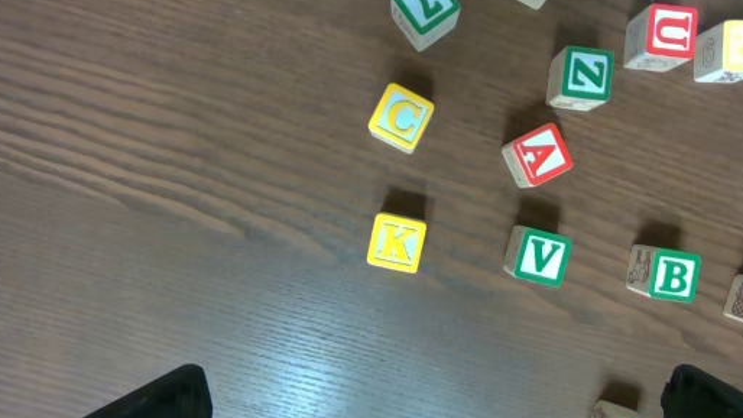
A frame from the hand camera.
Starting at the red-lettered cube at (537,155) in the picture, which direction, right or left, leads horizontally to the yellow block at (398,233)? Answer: Left
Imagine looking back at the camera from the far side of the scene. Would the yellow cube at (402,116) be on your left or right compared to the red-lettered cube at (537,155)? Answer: Right
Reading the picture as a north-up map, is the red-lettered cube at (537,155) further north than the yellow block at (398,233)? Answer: Yes
